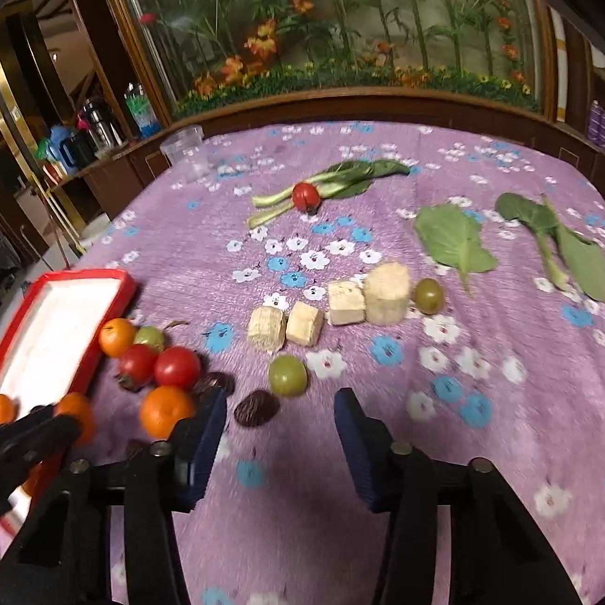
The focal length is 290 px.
Down or up: in the picture, where is the lone tomato at pixel 305,196 compared with the date?
Answer:
up
Going by the photo, to move the grape to where the held mandarin is, would you go right or left?
Answer:
left
The lone tomato at pixel 305,196 is the destination. Which way should the held mandarin be pushed: left or right?
Answer:
right
Hey, quick question: would the grape be too wide for the gripper if the fingers open to 5.3 centimeters? True or false?
Answer:
false
Thinking about the lone tomato at pixel 305,196, would the held mandarin need to go farther away from the camera or closer to the camera to end up in the same spot?
Answer:
farther
Please say whether the lone tomato at pixel 305,196 is narrow enough for gripper fingers that open to 2 centimeters. True or false?
Answer:
false
Getting the held mandarin to the date means moving it which way on screen, right or left?
Answer:
right
